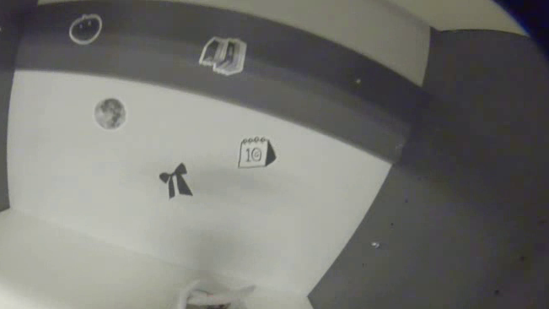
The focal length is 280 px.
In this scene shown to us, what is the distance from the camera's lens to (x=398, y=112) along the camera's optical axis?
309 mm

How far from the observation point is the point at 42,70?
0.769ft

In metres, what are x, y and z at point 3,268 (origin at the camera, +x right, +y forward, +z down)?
(-0.271, 0.146, 0.119)

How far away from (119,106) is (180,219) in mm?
173

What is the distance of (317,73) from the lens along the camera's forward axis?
289mm

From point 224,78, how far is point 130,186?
0.18 m

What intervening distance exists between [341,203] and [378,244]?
0.07 meters

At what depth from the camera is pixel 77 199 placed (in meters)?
0.28

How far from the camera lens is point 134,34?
250 millimetres

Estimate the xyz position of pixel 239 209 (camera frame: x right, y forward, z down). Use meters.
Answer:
(-0.042, 0.315, 0.075)

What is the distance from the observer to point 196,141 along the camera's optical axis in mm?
290

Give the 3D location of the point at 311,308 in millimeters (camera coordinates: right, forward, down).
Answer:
(68, 325, 235)

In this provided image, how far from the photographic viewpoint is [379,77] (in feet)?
0.97

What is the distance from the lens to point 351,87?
297 millimetres

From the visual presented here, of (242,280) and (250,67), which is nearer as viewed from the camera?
(250,67)

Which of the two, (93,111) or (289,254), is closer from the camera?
(93,111)

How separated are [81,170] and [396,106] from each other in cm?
40.2

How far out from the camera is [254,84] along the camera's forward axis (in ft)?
0.93

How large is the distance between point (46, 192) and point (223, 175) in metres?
0.25

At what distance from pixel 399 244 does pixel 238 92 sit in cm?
24.0
